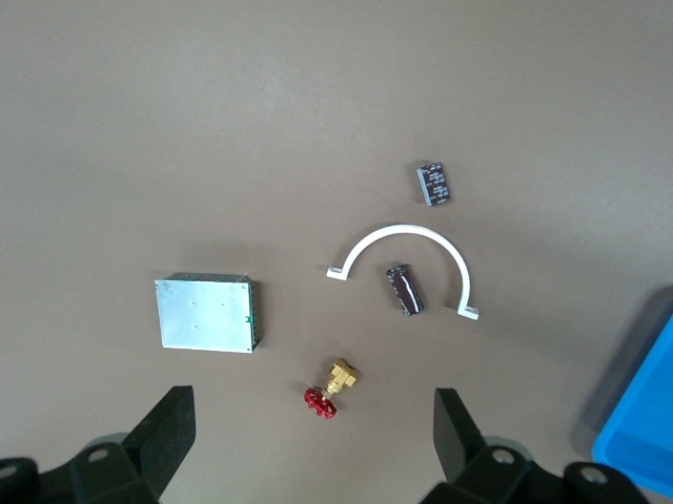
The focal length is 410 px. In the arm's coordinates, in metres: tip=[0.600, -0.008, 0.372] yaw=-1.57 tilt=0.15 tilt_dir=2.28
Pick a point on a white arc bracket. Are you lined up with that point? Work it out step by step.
White arc bracket: at (340, 273)
Going straight down, the gripper lands at: (365, 249)
Error right in the picture ~ -0.032 m
Error up in the picture ~ -0.028 m
Picture right, in the arm's axes = (cos(yaw), sin(yaw)) = (cos(-1.57), sin(-1.57)) = (0.001, -1.000)
Picture up, in the arm's axes = (-sin(yaw), cos(yaw)) = (1.000, 0.001)
Move = error right * picture right + error up * picture up = -0.032 * (0.001, -1.000) + (-0.028) * (1.000, 0.001) = (-0.028, 0.032) m
New position = tip + move = (0.600, -0.008) + (-0.028, 0.032) = (0.572, 0.024) m
Length of the move = sqrt((-0.028)**2 + 0.032**2) = 0.043 m
Lined up (within 0.02 m)? 0.043 >= 0.02, so no
